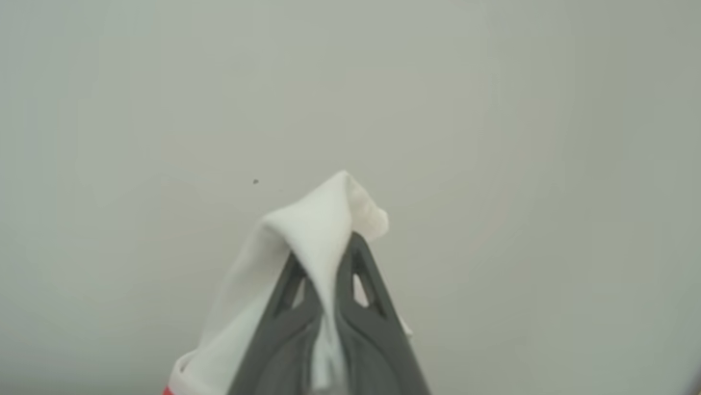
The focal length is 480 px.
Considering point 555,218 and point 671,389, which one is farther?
point 671,389

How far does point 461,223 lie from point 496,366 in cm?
23.9

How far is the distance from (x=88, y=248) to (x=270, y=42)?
0.941ft

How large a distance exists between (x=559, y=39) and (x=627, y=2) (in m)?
0.087

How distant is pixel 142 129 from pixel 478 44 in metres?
0.362

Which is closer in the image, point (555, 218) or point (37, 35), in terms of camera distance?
point (37, 35)

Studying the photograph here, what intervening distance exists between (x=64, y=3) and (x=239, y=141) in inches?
7.66

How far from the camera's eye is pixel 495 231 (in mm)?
605

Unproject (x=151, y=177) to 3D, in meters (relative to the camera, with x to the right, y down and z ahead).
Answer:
(-0.206, -0.020, 0.492)

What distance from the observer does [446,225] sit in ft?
1.936

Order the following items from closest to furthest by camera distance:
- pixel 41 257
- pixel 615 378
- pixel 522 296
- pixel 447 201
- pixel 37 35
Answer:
1. pixel 37 35
2. pixel 41 257
3. pixel 447 201
4. pixel 522 296
5. pixel 615 378

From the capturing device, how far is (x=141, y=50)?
458 millimetres

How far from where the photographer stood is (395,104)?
529 millimetres

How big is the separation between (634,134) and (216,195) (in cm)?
51.6

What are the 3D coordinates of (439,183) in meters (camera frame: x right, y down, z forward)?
(0.108, -0.016, 0.572)

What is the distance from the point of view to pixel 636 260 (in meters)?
0.666

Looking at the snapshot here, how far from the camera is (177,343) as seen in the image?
1.806 feet

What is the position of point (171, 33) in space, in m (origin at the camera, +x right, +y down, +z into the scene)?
(-0.169, -0.156, 0.461)

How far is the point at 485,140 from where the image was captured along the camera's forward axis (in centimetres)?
56.4

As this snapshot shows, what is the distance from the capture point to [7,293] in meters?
0.485

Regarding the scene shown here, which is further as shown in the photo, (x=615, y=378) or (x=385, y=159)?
(x=615, y=378)

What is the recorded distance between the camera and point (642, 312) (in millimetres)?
700

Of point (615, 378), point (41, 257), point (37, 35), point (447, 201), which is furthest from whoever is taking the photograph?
point (615, 378)
